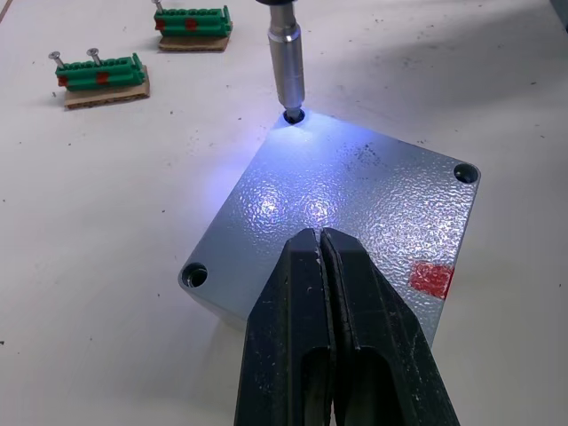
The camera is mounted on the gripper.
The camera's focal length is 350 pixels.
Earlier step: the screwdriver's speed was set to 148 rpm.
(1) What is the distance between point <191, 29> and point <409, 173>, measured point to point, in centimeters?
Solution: 17.8 cm
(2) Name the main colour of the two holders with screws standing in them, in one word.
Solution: green
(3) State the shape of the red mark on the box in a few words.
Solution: roughly rectangular
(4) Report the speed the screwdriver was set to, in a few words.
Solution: 148 rpm
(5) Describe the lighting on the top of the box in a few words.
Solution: bright, bluish glare near one corner
